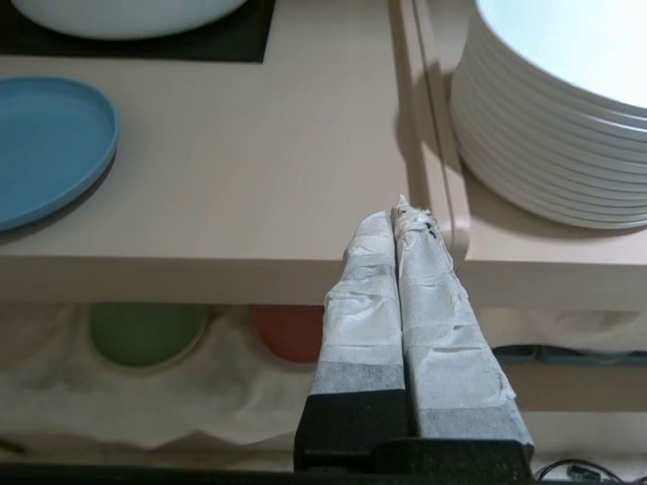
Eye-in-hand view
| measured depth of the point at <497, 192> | 0.361 m. |
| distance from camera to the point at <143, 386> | 0.722 m. |
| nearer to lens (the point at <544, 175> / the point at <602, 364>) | The point at <544, 175>. |
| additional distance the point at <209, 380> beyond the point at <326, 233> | 0.372 m. |
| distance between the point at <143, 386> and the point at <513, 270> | 0.622 m. |
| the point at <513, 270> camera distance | 0.340 m. |
